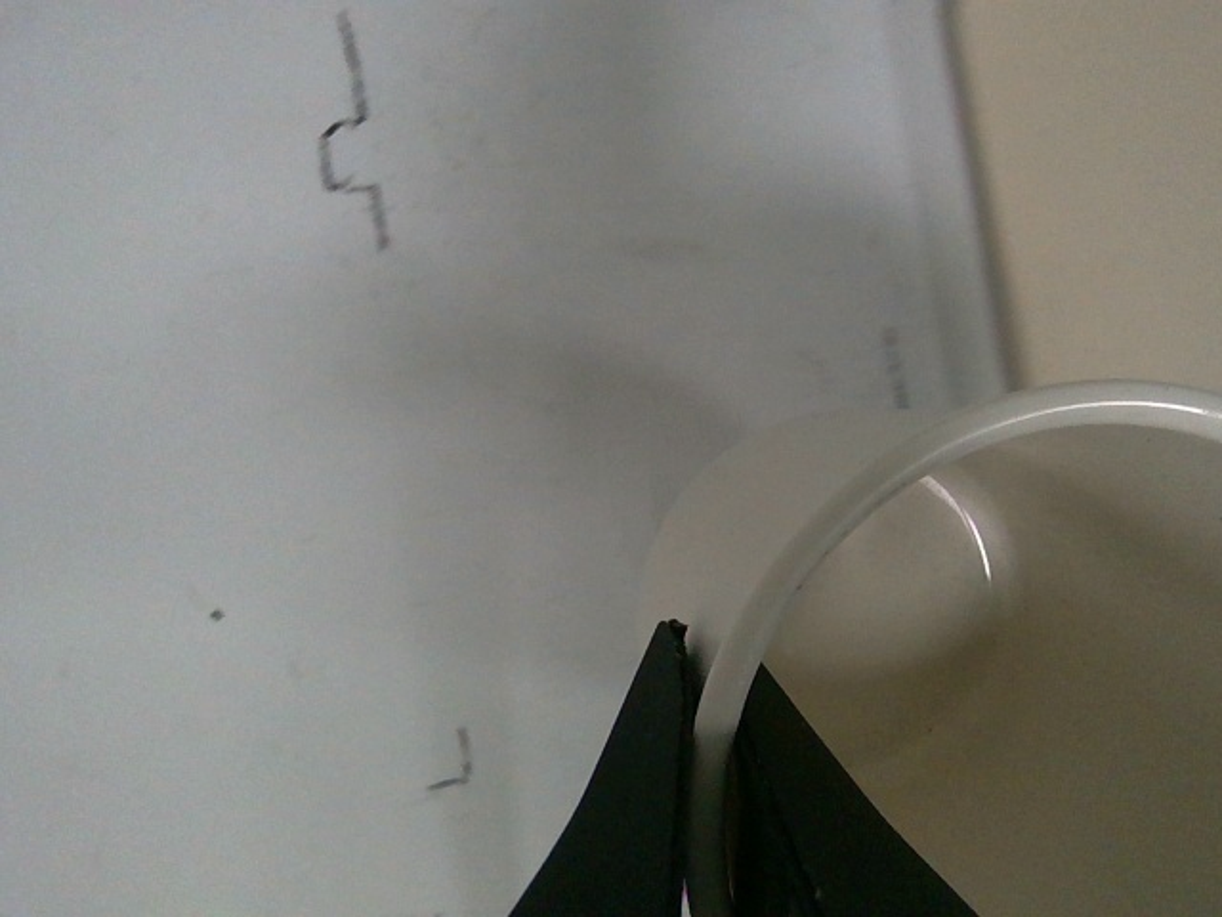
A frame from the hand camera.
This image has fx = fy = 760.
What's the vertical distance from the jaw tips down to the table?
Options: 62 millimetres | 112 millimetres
112 millimetres
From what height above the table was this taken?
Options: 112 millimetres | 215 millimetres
215 millimetres
